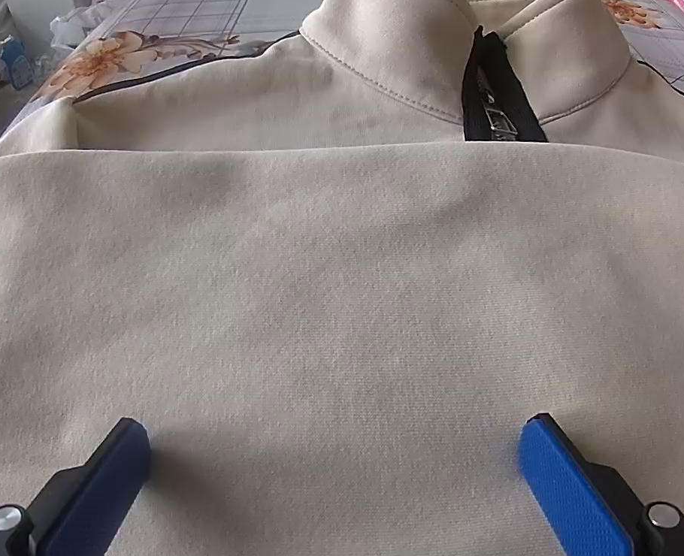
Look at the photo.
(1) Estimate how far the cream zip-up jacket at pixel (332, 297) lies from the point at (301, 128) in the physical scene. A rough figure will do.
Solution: 9 centimetres or so.
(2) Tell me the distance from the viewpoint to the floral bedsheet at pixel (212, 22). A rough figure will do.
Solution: 27 centimetres.
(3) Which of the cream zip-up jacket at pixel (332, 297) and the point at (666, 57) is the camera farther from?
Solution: The point at (666, 57) is deeper.
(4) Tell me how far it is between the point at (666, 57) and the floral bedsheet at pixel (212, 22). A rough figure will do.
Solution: About 35 centimetres apart.
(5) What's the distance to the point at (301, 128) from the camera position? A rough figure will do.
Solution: Roughly 19 centimetres from the viewpoint.
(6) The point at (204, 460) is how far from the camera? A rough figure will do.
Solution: Approximately 11 centimetres.
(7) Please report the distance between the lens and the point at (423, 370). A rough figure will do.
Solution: Close to 13 centimetres.
